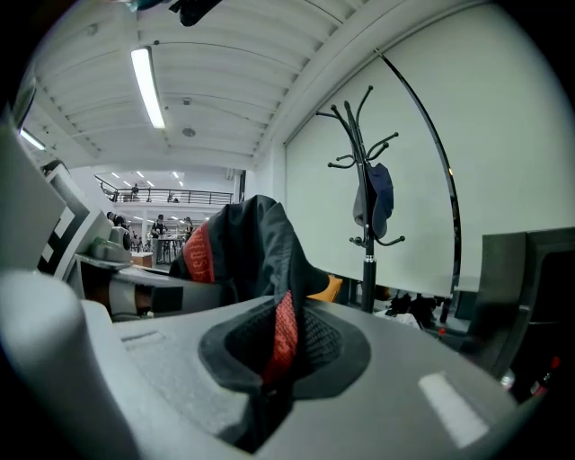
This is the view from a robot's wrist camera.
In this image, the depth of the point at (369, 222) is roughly 17.7 inches.
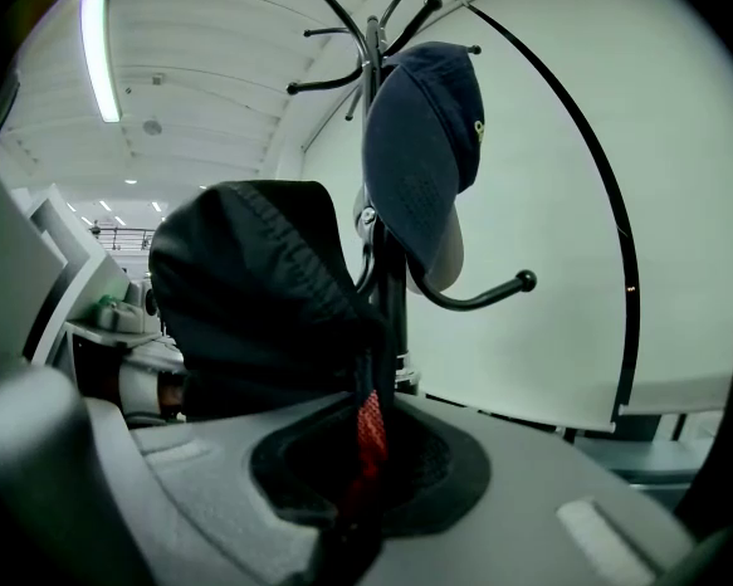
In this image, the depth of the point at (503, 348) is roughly 14.6 inches.
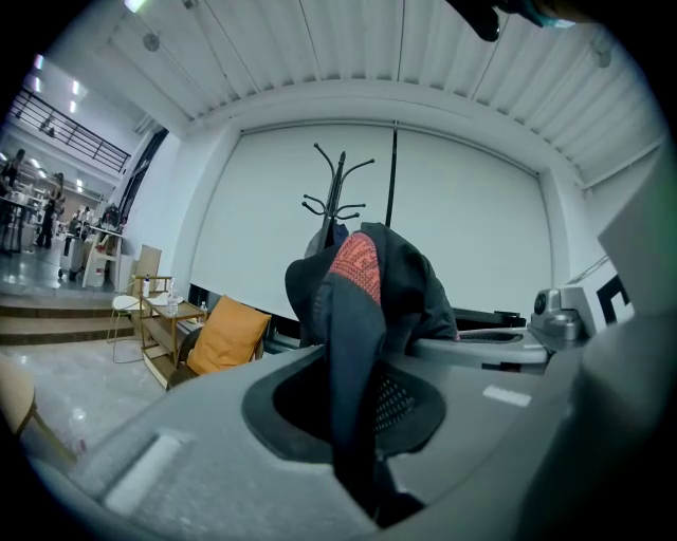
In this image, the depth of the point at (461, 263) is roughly 38.3 inches.
